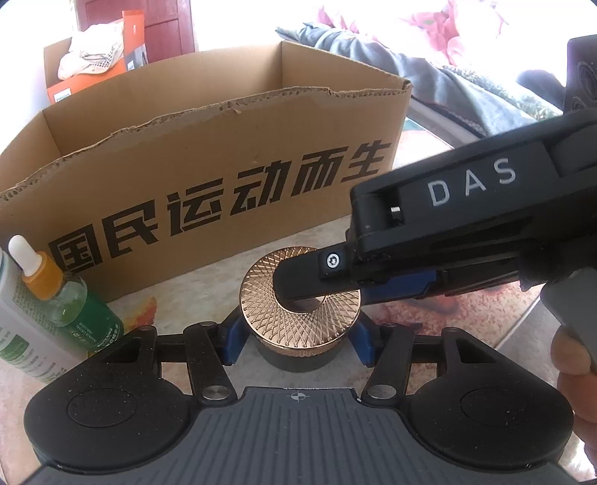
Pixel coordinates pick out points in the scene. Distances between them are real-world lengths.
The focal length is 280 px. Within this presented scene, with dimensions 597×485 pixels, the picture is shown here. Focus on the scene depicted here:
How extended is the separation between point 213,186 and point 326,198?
0.274 feet

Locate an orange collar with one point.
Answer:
[44, 277]

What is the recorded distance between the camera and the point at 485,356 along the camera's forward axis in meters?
0.070

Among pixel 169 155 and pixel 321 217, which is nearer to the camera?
pixel 169 155

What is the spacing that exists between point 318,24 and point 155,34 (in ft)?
4.052

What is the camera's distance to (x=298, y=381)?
0.458ft

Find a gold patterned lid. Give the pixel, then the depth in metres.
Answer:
(298, 318), 0.115 metres

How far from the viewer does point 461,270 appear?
0.393 feet

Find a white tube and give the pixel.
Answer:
(14, 327)

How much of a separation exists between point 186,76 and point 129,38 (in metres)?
1.066

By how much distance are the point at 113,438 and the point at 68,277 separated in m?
0.109

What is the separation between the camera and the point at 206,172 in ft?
0.445

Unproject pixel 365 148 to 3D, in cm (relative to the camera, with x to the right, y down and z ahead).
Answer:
(4.3, -6.5, 17.6)

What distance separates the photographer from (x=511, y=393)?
0.049 m

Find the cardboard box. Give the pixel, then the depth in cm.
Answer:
(209, 156), 12.9 cm

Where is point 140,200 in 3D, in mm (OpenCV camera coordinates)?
(-82, -23, 126)

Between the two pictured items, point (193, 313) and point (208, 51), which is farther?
point (208, 51)

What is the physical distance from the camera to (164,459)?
37mm

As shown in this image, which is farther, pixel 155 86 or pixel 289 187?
pixel 155 86

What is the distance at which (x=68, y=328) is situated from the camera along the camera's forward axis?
10.1cm

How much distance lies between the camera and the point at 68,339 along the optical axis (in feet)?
0.344
